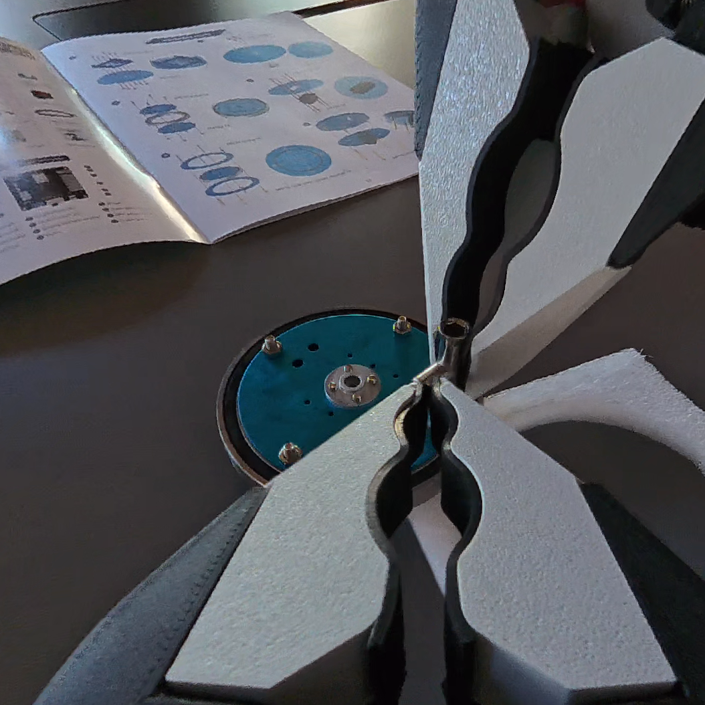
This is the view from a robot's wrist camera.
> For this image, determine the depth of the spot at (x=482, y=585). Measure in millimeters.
It's 71 mm away.
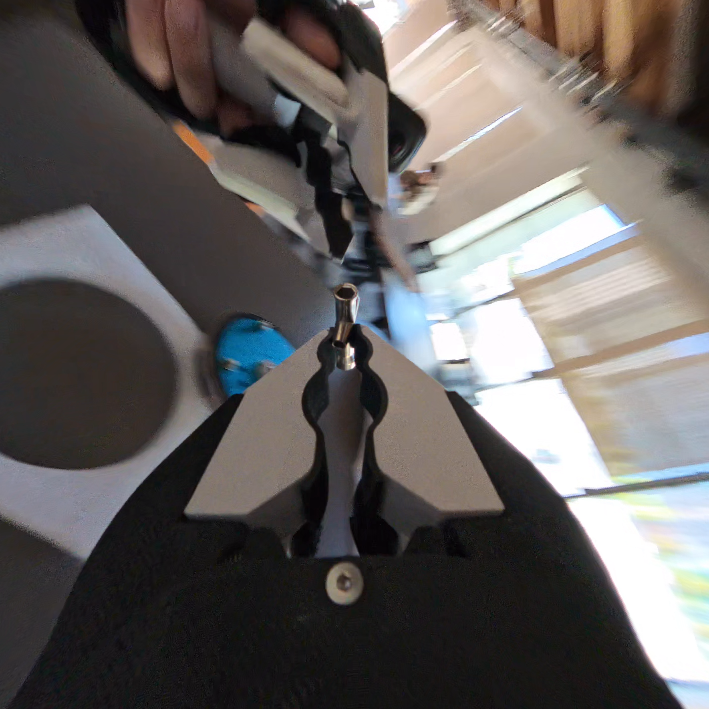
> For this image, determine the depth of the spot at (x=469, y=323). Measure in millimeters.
It's 4393 mm away.
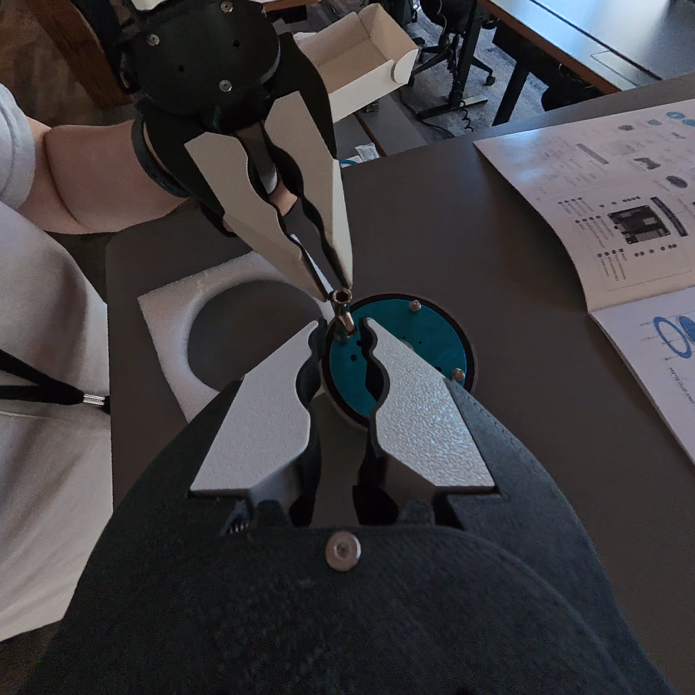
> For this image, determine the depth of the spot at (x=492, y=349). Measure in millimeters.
It's 201 mm away.
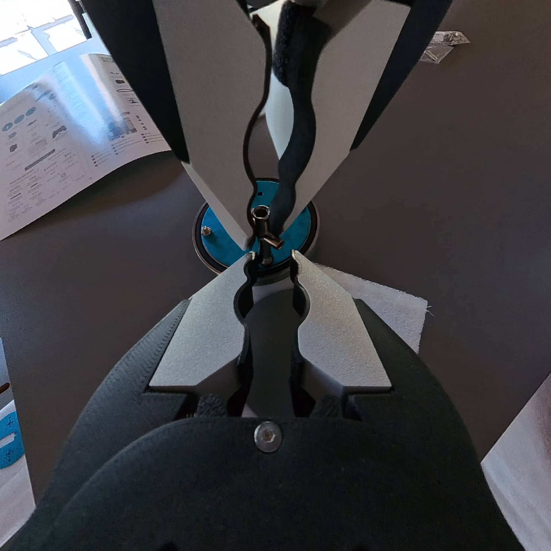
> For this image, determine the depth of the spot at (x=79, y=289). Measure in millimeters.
It's 188 mm away.
